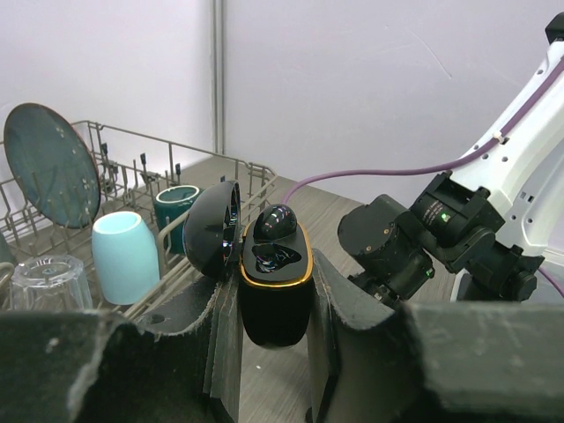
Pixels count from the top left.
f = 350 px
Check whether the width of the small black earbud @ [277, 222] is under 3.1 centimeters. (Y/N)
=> Y
